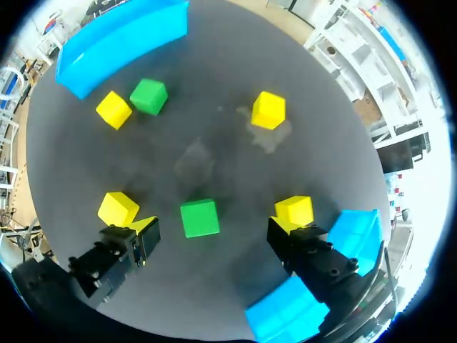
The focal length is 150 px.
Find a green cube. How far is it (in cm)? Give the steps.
Location: (198, 218)
Endpoints: (182, 221), (217, 215)
Size in the image = sqrt((217 - 182)^2 + (221 - 215)^2) = 36 px
True size: about 3.0 cm
Distance = focal length * true size / size in the image = 150 * 3.0 / 36 = 12.5 cm
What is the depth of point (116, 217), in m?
0.110
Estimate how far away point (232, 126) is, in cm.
16.4
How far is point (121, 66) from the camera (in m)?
0.159
